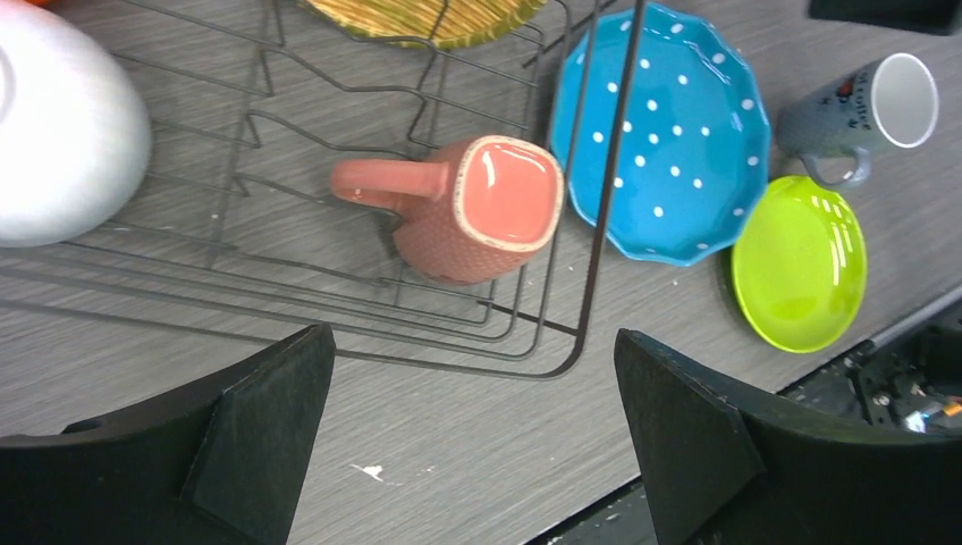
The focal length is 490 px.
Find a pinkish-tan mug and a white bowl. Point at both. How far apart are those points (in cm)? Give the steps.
Pinkish-tan mug: at (475, 199), depth ≈ 21.0 cm
White bowl: at (75, 119), depth ≈ 21.7 cm
Offset in the image plane ≈ 18.4 cm
Depth offset = 21.7 - 21.0 = 0.7 cm
Total distance = √(offset in the image plane² + depth offset²) = √(18.4² + 0.7²) = 18.4 cm
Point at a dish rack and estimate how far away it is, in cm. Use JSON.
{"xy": [245, 258], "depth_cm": 30.0}
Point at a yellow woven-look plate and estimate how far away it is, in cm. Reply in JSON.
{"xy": [379, 22], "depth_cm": 31.5}
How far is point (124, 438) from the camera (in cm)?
6.3
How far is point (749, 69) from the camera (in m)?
0.391
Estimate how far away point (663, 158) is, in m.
0.384
